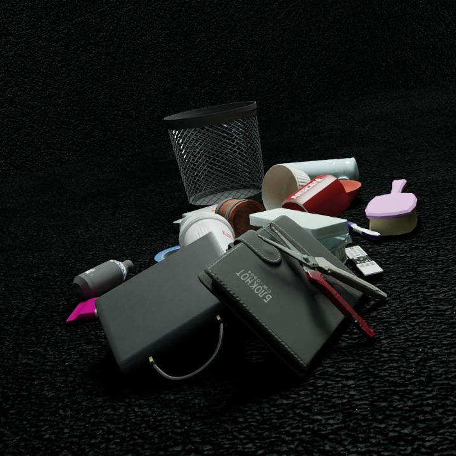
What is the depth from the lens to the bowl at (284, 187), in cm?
123.3
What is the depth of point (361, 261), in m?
0.901
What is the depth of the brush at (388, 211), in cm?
111.3
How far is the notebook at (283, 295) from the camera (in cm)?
72.6
